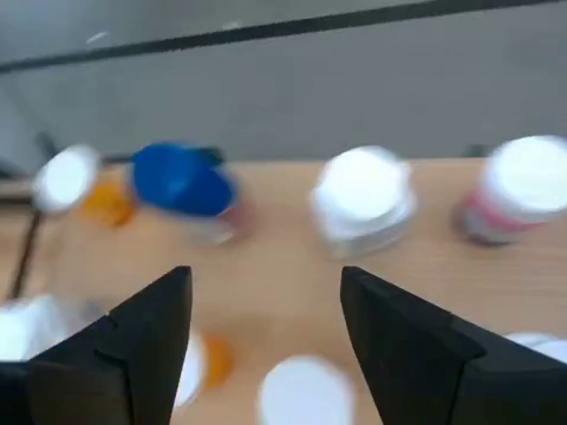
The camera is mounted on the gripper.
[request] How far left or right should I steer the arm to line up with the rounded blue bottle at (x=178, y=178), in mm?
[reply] left: 42mm
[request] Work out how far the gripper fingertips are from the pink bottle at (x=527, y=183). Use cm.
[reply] 14.6cm
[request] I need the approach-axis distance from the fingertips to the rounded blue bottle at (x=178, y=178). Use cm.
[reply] 11.6cm
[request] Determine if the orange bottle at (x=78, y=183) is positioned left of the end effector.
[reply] yes
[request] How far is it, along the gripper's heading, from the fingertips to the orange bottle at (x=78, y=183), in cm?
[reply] 16.7cm
